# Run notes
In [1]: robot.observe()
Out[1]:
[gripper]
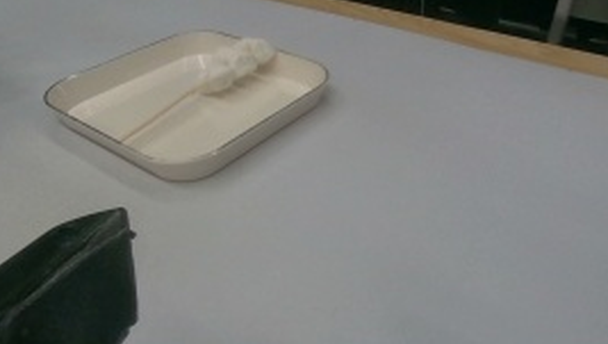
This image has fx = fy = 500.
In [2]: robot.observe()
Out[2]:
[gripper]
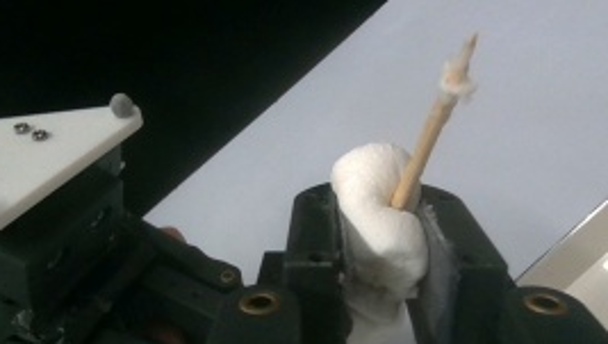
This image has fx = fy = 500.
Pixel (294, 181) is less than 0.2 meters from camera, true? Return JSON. {"result": false}
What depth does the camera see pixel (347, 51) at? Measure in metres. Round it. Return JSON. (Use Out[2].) {"result_m": 0.47}
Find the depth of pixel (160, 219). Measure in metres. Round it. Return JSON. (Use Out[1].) {"result_m": 0.26}
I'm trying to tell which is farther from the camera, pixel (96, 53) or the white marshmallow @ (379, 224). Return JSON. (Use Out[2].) {"result": "pixel (96, 53)"}
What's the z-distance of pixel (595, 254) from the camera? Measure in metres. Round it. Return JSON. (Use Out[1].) {"result_m": 0.22}
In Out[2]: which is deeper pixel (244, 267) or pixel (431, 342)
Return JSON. {"result": "pixel (244, 267)"}
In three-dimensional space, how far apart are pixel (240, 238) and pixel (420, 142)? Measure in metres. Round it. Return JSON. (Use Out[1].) {"result_m": 0.13}
